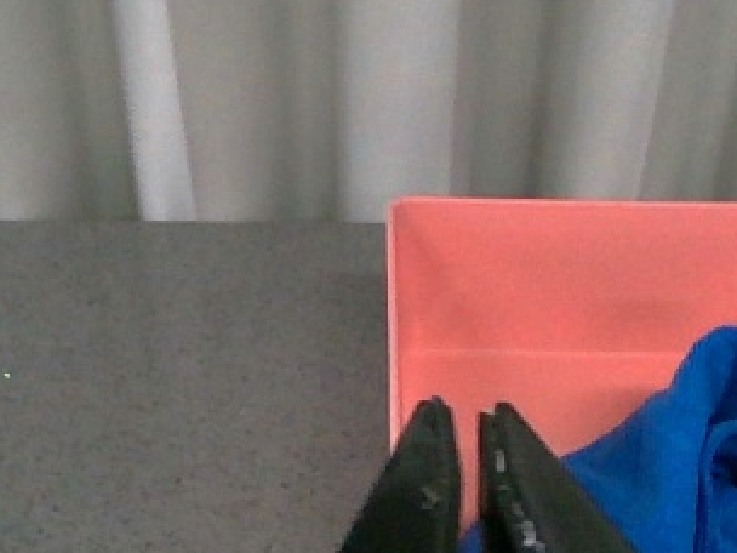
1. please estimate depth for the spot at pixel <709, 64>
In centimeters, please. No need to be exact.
~68 centimetres
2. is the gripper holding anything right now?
it doesn't look like it's gripping anything, though the blue cloth is right by its fingers.
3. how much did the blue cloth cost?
i can't tell what the cloth cost from a photo.
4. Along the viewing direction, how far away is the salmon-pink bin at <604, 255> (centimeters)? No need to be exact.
~56 centimetres
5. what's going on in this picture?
a dark two-fingered gripper is over a salmon-pink bin with a bunched blue cloth in it, on a speckled grey surface with pale curtains behind.
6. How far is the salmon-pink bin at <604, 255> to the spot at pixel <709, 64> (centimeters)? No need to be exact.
~21 centimetres
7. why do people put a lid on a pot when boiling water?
the lid traps heat so the water boils faster.
